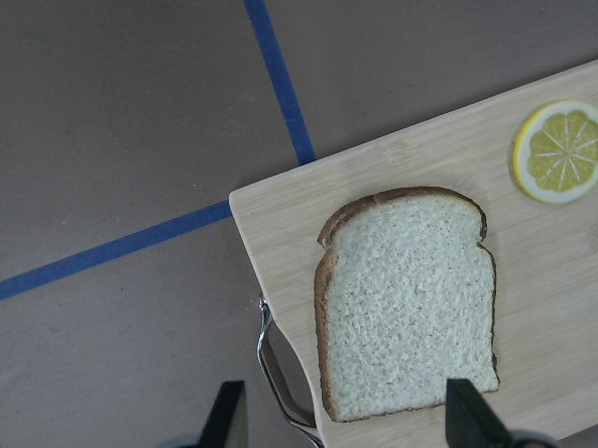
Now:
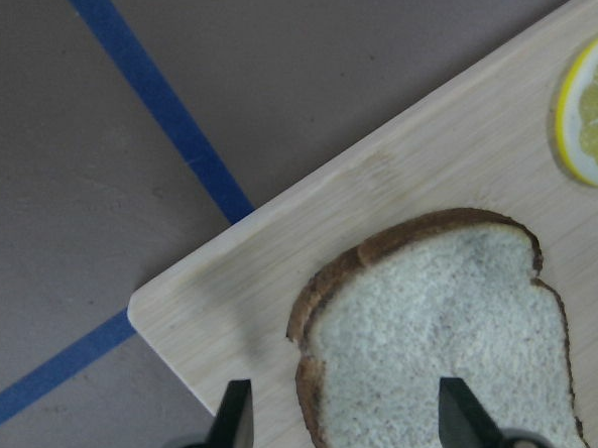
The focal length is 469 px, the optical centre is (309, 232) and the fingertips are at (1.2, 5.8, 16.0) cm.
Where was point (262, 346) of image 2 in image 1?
[301, 243]
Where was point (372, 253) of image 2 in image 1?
[382, 197]
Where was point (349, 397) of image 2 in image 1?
[347, 287]
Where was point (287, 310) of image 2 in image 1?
[322, 223]
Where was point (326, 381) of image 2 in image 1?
[336, 270]
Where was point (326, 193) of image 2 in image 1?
[362, 156]
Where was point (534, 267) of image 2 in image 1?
[481, 235]
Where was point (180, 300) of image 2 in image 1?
[262, 198]
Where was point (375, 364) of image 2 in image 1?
[368, 270]
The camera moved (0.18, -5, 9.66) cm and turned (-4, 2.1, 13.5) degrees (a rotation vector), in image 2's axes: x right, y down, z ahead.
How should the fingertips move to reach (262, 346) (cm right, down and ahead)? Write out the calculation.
In image 1: (301, 243)
Lens distortion: small
With the camera's turn undone = (301, 243) rotated by (4, -2.1, -13.5) degrees = (283, 214)
Shift in y = 214 − 346 = -132 px
Pixels from centre = 214 − 232 = -18 px
Depth = (focal length × move down − pixels from centre × move ahead) / shift = (469 × (-5) − (-18) × 9.66) / (-132) = (-2345 − (-173.88)) / (-132) = -2171.12 / (-132) = 16.4 cm
Right of the camera = (x − centre x) × depth / focal length = (262 − 309) × 16.4 / 469 = -1.6 cm
Down from the camera = (y − centre y) × depth / focal length = (346 − 232) × 16.4 / 469 = 4.0 cm
Offset = (right, down, depth) − fingertips = (-1.6, 4.0, 16.4) − (1.2, 5.8, 16.0) = (-2.8, -1.8, 0.4) cm
Between the fingers? maybe
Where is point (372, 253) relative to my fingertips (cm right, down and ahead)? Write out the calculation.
In image 1: (382, 197)
Lens distortion: small
With the camera's turn undone = (382, 197) rotated by (4, -2.1, -13.5) degrees = (351, 150)
Shift in y = 150 − 253 = -103 px
Pixels from centre = 150 − 232 = -82 px
Depth = (focal length × move down − pixels from centre × move ahead) / shift = (469 × (-5) − (-82) × 9.66) / (-103) = (-2345 − (-792.12)) / (-103) = -1552.88 / (-103) = 15.1 cm
Right of the camera = (x − centre x) × depth / focal length = (372 − 309) × 15.1 / 469 = 2.0 cm
Down from the camera = (y − centre y) × depth / focal length = (253 − 232) × 15.1 / 469 = 0.7 cm
Offset = (right, down, depth) − fingertips = (2.0, 0.7, 15.1) − (1.2, 5.8, 16.0) = (0.8, -5.1, -0.9) cm
Between the fingers? no
